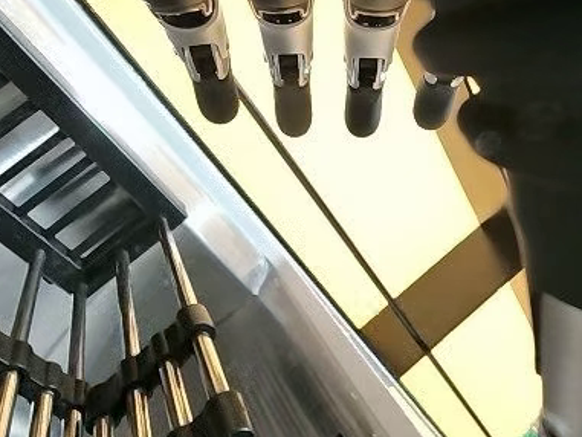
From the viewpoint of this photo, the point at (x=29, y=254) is 40.5 cm away.
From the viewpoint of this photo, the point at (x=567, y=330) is 7.9 cm away.
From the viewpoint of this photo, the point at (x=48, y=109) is 37.6 cm away.
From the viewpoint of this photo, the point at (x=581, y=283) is 7.2 cm away.
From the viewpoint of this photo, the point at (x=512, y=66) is 6.0 cm away.
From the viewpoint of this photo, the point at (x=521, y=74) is 5.9 cm away.
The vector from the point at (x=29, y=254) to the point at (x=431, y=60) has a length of 41.2 cm.
